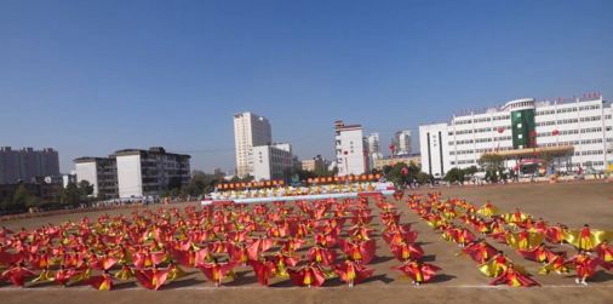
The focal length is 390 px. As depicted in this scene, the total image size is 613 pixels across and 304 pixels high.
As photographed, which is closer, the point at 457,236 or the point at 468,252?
the point at 468,252

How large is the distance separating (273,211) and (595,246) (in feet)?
62.8

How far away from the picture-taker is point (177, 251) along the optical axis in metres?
12.5

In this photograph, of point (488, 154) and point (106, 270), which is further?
point (488, 154)

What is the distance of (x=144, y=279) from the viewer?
9.99 meters

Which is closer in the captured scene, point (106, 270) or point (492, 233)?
point (106, 270)

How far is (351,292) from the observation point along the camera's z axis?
8.94 metres

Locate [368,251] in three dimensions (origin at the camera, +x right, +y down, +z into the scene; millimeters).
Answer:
(1906, 3042, 11778)

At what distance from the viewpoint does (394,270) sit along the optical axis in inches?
423

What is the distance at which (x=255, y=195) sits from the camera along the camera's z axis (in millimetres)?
42402

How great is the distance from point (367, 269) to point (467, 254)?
3953 mm

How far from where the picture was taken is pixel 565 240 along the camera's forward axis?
1231cm

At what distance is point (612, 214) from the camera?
17.8 m

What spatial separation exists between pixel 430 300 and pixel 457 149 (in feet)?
229

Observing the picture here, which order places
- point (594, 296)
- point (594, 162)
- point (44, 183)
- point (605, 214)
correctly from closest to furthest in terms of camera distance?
point (594, 296), point (605, 214), point (594, 162), point (44, 183)

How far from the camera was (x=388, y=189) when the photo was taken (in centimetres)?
3911

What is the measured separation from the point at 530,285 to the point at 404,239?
4722 millimetres

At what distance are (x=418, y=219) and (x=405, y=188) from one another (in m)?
32.5

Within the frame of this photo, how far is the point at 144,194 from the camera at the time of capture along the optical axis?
74771 millimetres

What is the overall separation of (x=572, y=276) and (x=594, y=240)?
110 inches

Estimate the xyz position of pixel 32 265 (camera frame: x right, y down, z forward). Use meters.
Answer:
(-9.22, 3.84, 12.95)

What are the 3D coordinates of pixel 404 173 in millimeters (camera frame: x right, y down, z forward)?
(13966, 3165, 55473)

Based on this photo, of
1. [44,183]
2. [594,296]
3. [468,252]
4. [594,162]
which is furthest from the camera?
[44,183]
